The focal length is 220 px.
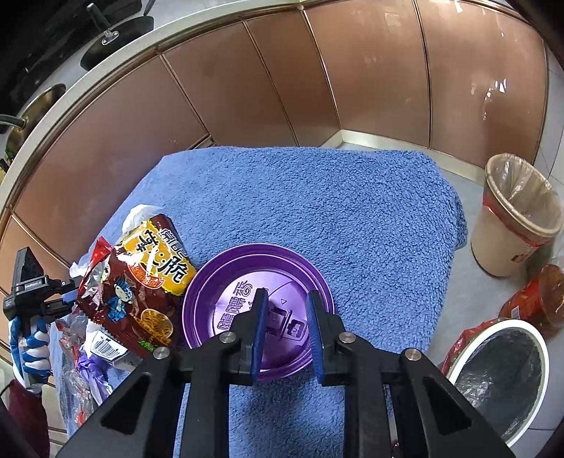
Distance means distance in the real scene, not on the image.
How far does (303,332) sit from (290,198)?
117 millimetres

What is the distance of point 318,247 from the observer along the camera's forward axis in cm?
15.3

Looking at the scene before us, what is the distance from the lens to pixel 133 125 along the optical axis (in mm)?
388

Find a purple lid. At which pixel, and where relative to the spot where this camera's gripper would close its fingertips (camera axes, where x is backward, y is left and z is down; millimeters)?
(226, 282), offset (-11, 42, -8)

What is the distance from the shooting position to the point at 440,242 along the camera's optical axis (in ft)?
0.393

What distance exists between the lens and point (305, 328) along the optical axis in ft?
0.397

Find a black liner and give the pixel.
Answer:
[501, 370]

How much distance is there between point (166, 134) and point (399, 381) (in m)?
0.640

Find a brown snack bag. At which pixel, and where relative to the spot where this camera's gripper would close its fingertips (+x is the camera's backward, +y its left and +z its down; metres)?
[141,282], offset (0.014, 0.095, -0.009)

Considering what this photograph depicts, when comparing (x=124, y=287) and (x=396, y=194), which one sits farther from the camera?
(x=396, y=194)

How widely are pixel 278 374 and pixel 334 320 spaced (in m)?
0.047

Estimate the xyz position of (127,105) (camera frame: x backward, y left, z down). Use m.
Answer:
(-0.350, 0.393, -0.332)

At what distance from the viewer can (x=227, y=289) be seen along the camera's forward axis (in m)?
0.138

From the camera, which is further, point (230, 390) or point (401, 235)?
point (401, 235)

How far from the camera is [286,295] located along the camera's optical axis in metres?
0.132

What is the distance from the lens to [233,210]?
0.213m

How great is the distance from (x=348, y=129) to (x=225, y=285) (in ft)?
3.362

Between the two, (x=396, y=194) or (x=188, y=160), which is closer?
(x=396, y=194)

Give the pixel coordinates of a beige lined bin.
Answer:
(518, 218)

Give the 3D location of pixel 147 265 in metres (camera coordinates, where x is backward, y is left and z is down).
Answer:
(-0.121, 0.092, 0.017)

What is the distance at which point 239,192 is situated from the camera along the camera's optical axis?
0.228m
